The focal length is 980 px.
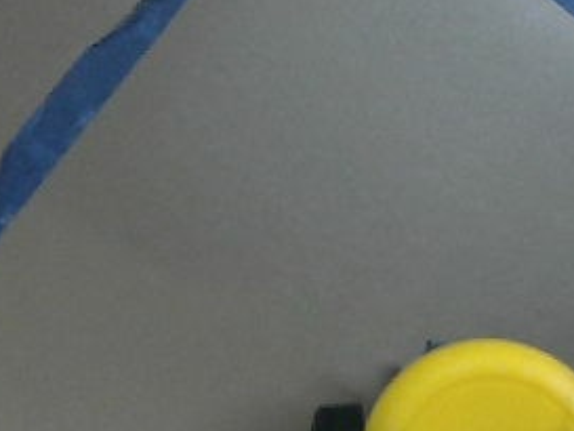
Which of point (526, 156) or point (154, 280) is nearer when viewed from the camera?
point (154, 280)

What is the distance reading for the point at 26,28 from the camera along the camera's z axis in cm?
20.8

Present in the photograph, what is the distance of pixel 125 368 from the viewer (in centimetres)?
20.8

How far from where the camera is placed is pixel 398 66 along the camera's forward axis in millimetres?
226

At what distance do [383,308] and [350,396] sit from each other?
0.066ft

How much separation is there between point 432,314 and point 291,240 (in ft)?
0.120

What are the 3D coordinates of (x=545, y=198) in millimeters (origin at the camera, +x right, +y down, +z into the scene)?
(62, -4, 232)

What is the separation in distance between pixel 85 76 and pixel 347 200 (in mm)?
62

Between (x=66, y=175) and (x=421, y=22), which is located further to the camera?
(x=421, y=22)

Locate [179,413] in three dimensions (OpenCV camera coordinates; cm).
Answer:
(-2.1, 4.0, 20.9)

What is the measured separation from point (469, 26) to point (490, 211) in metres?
0.045

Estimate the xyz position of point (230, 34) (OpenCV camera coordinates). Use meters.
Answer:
(-0.013, -0.040, 0.218)

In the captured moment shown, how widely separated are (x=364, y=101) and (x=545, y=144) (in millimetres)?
47

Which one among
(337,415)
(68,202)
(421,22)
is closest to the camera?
(337,415)

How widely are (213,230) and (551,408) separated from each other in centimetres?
8.8

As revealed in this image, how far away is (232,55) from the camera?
21.8 cm

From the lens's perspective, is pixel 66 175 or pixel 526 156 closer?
pixel 66 175

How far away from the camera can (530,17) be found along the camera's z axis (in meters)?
0.235

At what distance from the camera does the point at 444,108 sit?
0.748ft

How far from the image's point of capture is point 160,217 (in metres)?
0.212

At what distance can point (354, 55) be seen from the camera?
0.224 metres

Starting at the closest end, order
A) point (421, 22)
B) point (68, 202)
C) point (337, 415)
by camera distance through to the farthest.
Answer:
point (337, 415) < point (68, 202) < point (421, 22)

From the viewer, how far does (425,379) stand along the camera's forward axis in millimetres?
157
